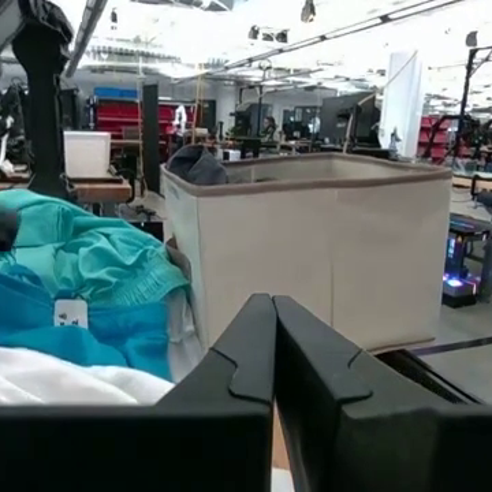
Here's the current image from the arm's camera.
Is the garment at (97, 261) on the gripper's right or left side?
Left.
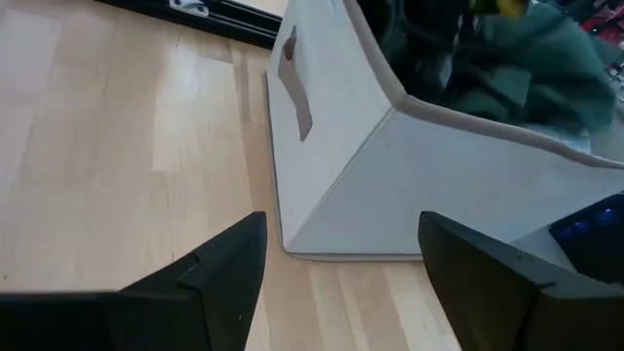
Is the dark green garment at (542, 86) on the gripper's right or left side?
Right.
